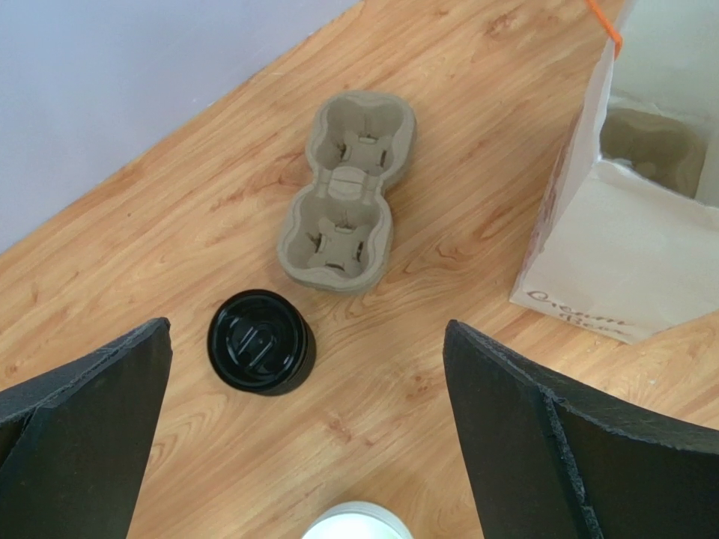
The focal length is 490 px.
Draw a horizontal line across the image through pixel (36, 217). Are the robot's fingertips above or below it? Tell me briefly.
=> The robot's fingertips appear below pixel (36, 217) in the image.
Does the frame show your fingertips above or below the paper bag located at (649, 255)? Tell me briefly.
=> The fingertips appear below the paper bag located at (649, 255) in the frame.
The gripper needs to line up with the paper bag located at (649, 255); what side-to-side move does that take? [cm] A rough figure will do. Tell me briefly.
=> Best guess: 19 centimetres to the right.
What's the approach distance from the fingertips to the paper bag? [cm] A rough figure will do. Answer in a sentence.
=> It's 10 centimetres.
